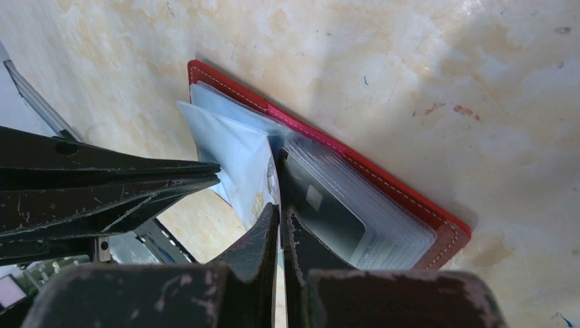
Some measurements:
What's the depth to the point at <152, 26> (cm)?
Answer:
18.1
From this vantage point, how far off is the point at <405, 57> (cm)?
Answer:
9.6
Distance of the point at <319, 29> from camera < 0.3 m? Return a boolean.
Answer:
True
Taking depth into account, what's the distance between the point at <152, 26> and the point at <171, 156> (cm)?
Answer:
11.3
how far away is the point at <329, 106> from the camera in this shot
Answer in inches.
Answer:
4.9
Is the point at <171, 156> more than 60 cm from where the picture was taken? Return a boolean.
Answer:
False
